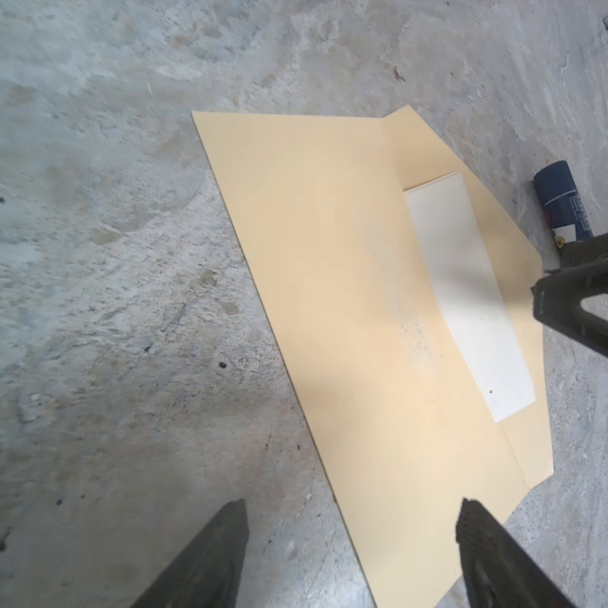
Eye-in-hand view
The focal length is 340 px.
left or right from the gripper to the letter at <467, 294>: Right
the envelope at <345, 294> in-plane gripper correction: 0.2 cm left; 2.7 cm up
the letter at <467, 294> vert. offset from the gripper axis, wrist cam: 0.9 cm up
